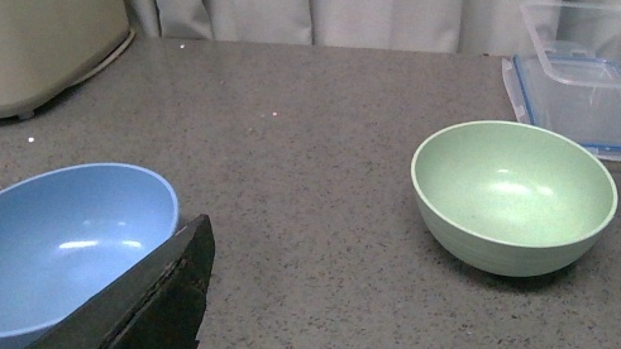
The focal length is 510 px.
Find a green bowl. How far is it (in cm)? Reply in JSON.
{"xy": [515, 197], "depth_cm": 39.6}
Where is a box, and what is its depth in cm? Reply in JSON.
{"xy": [579, 92], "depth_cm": 43.8}
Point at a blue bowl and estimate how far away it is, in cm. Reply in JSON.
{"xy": [60, 234], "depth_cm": 35.2}
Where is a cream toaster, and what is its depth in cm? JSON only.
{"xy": [43, 1], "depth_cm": 51.8}
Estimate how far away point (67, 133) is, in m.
0.499
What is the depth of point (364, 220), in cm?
38.6
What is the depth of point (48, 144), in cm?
48.1
